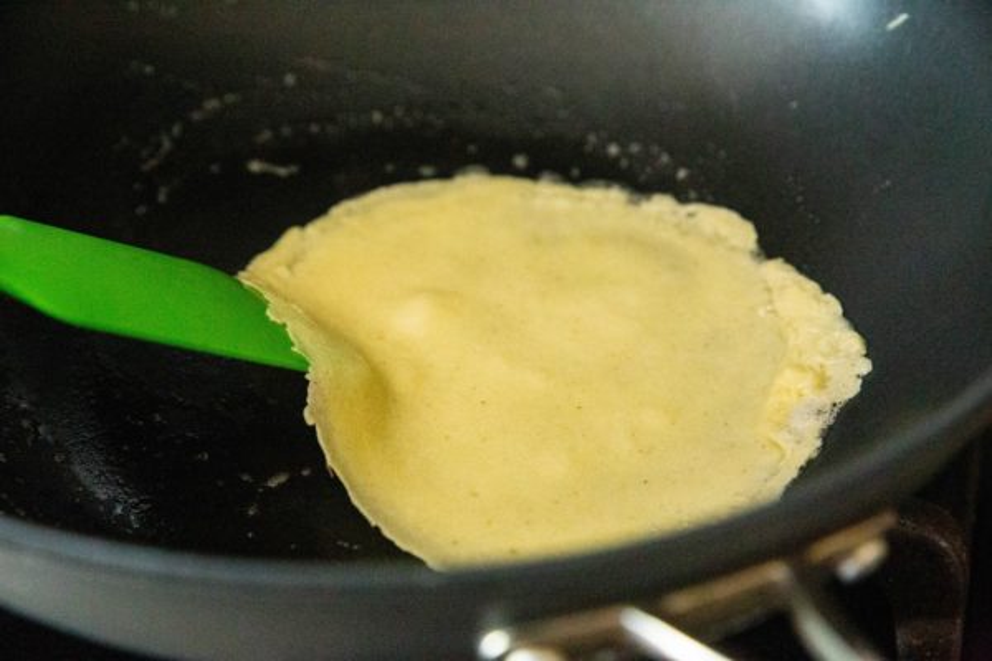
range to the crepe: 49.9 cm.
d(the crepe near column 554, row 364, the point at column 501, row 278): 3.8 cm.
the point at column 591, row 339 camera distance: 50.5 cm.
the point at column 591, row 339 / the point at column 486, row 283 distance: 3.7 cm.
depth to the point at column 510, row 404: 48.8 cm.
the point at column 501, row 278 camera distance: 52.5 cm.
